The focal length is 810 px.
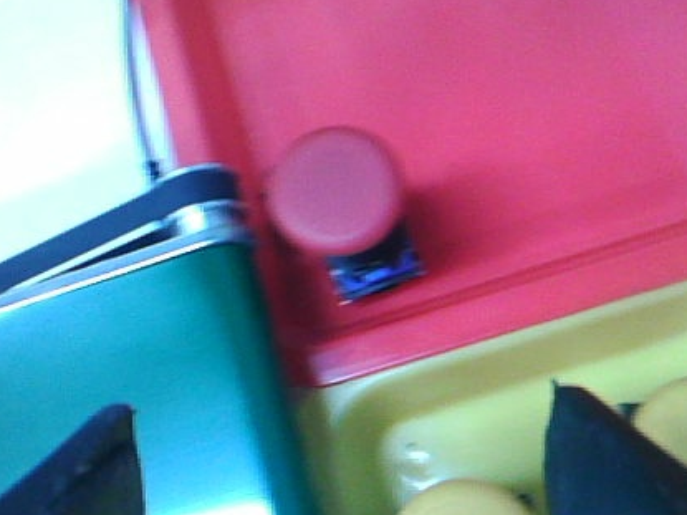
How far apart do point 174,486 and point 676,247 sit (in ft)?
0.54

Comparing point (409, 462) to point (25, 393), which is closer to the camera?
point (25, 393)

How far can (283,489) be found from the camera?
21.7 cm

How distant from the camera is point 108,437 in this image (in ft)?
0.33

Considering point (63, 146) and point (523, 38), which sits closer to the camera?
point (523, 38)

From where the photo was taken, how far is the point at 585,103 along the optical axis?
11.87 inches

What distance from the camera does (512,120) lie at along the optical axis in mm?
305

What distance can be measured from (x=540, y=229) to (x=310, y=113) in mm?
99

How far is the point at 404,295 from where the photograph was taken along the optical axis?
0.29 metres

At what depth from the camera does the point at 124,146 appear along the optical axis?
0.33 m

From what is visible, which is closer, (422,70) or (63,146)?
(422,70)

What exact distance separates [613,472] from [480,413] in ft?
0.63

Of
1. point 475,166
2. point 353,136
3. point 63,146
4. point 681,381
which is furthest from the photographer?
point 63,146

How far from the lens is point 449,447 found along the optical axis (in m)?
0.28

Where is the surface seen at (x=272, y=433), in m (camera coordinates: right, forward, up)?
(-0.019, 0.222, -0.047)

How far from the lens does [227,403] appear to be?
223 mm

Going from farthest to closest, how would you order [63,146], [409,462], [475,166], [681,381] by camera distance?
[63,146]
[475,166]
[409,462]
[681,381]

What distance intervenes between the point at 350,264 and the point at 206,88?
97 mm

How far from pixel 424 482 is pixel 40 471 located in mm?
199

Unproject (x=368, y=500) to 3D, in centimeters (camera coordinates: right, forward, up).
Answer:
(0.8, 26.1, -7.7)

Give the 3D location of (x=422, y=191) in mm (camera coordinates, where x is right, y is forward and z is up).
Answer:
(30, 303, 25)

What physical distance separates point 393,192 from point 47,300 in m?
0.11

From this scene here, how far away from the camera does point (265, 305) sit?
0.24m
